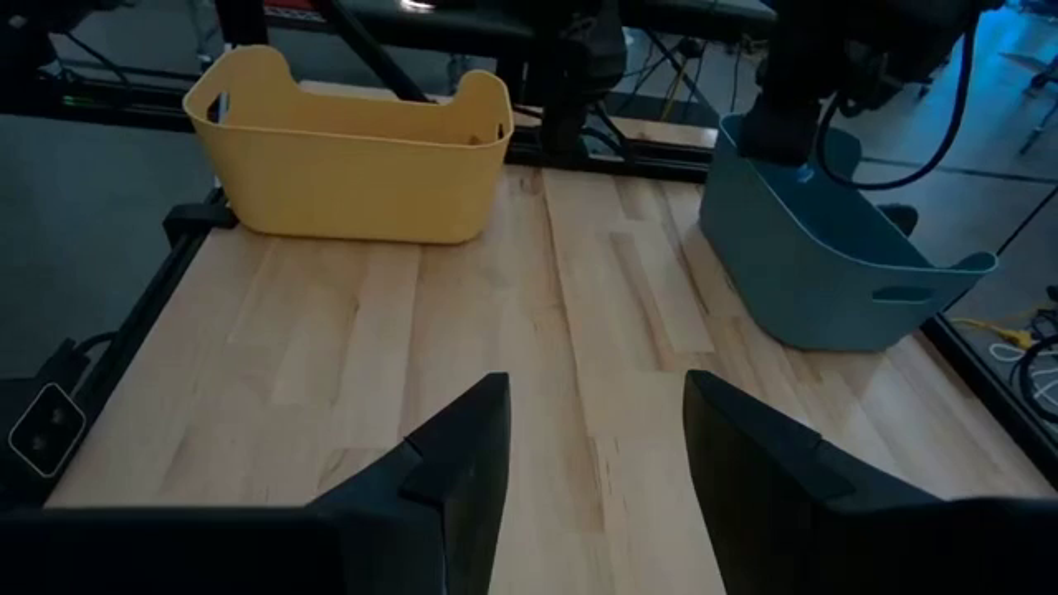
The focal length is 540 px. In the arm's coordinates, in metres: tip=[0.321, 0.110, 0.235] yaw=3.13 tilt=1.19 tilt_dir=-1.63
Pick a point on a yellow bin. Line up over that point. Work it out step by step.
Yellow bin: at (346, 157)
Going straight down, the gripper lands: below the image
Error right in the image ≈ -0.152 m
Error up in the image ≈ 0.341 m
Image right, in the arm's axes = (cos(yaw), sin(yaw)) = (cos(3.13), sin(3.13)) = (-1.000, 0.012)
Image up, in the arm's axes = (-sin(yaw), cos(yaw)) = (-0.012, -1.000)
Move = error right * image right + error up * image up = -0.152 * (-1.000, 0.012) + 0.341 * (-0.012, -1.000) = (0.148, -0.343) m
Target = tip + move = (0.321, 0.110) + (0.148, -0.343) = (0.469, -0.233) m
Distance to move = sqrt(0.148^2 + (-0.343)^2) = 0.374 m
Lined up already (within 0.02 m)? 0.374 >= 0.02, so no
